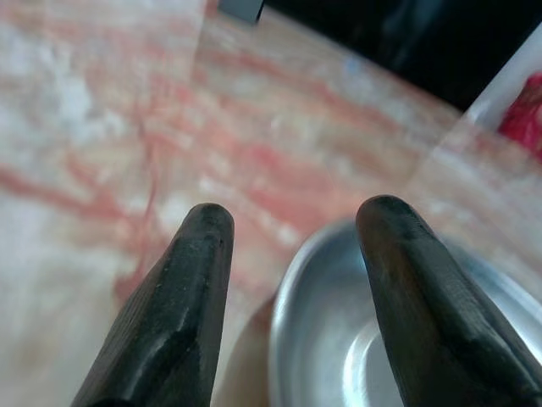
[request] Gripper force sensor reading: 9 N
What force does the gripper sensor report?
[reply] The gripper force sensor reports 9 N.
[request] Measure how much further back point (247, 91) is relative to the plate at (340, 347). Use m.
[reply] 0.187
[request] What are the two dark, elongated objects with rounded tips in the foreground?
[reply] They are the fingers of the gripper.
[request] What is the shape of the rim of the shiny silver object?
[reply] The rim is curved and appears round.
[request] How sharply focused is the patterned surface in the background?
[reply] Blurry and out of focus.
